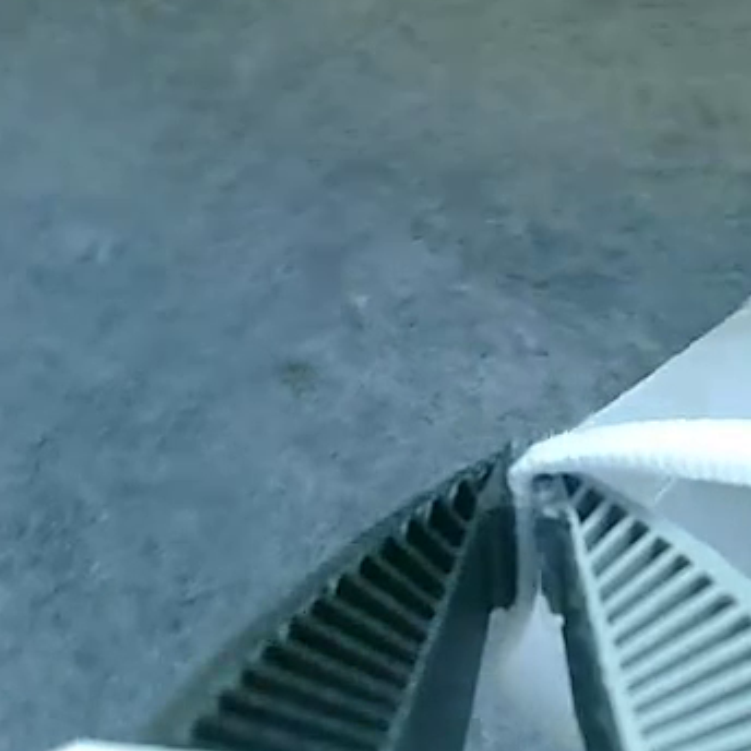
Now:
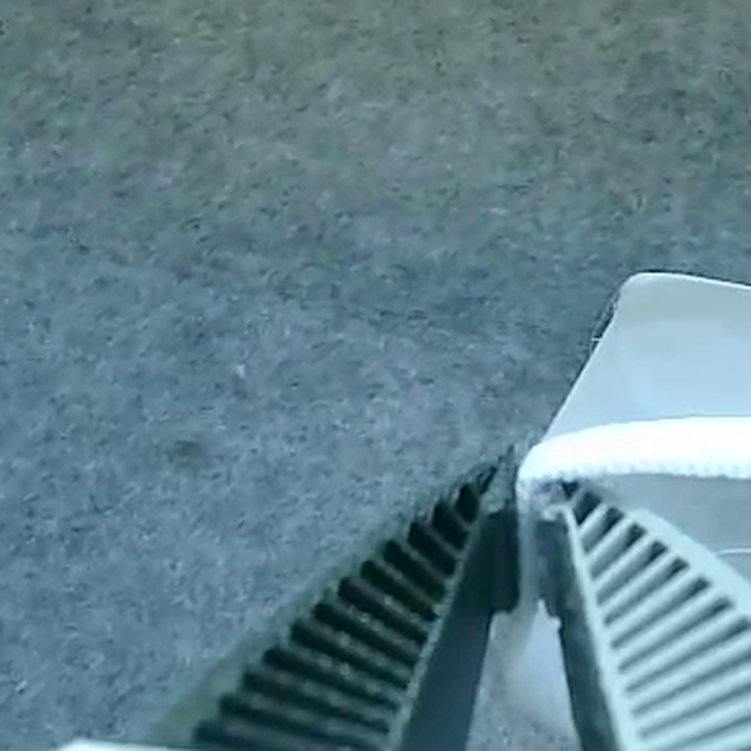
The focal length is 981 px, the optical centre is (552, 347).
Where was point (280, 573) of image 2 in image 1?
[365, 511]
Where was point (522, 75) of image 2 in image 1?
[691, 59]
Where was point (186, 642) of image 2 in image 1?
[267, 560]
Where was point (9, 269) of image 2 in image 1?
[146, 157]
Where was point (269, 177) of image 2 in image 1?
[419, 115]
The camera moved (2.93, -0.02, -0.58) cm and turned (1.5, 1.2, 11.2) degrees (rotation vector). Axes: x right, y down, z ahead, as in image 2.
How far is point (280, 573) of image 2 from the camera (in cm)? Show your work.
Same point in image 1: (365, 511)
Lens distortion: small
With the camera's turn undone = (365, 511) rotated by (-1.5, -1.2, -11.2) degrees = (381, 574)
Shift in x = 381 - 280 = 101 px
Pixels from centre = 381 - 552 = -171 px
Depth = (focal length * move right - pixels from centre * move ahead) / shift = (981 * 2.93 - (-171) * (-0.58)) / 101 = (2874.33 - 99.18) / 101 = 2775.15 / 101 = 27.5 cm
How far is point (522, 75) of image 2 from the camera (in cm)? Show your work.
Same point in image 1: (691, 59)
Lens distortion: small
With the camera's turn undone = (691, 59) rotated by (-1.5, -1.2, -11.2) degrees = (614, 68)
Shift in x = 614 - 522 = 92 px
Pixels from centre = 614 - 552 = 62 px
Depth = (focal length * move right - pixels from centre * move ahead) / shift = (981 * 2.93 - 62 * (-0.58)) / 92 = (2874.33 - (-35.96)) / 92 = 2910.29 / 92 = 31.6 cm
